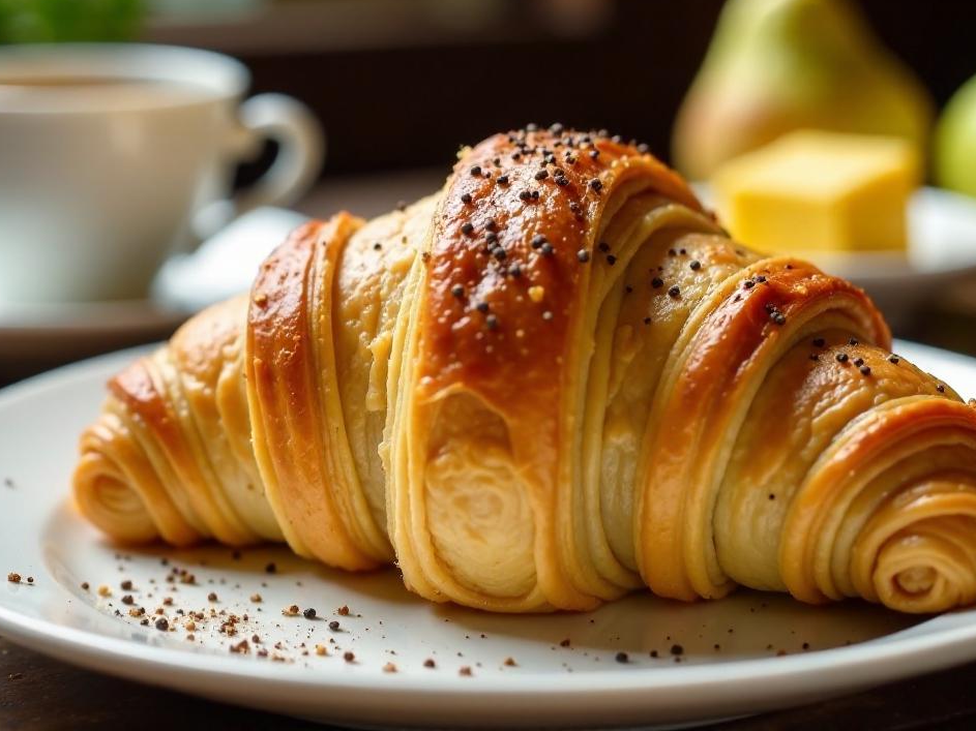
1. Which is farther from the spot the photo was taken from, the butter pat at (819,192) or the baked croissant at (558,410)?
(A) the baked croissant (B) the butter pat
B
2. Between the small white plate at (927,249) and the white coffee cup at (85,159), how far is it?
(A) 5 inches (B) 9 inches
B
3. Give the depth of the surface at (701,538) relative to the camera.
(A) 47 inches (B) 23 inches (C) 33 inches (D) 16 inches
D
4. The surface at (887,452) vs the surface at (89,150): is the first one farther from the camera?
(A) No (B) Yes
A
